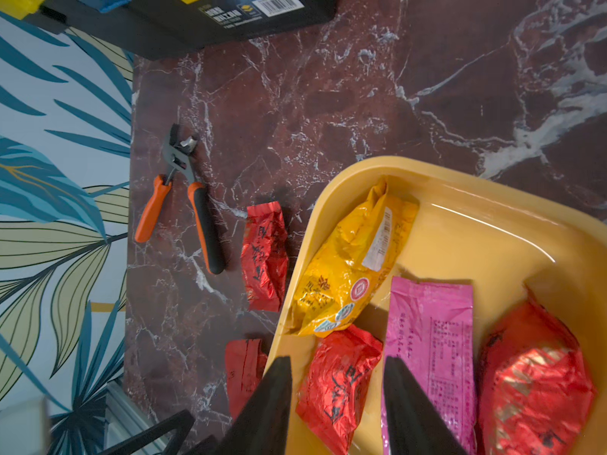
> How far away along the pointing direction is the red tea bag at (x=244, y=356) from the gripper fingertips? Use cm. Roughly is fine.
12
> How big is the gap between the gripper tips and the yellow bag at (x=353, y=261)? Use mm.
64
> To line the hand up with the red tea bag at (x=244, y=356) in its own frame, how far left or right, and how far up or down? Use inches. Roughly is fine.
left by 4, down by 6
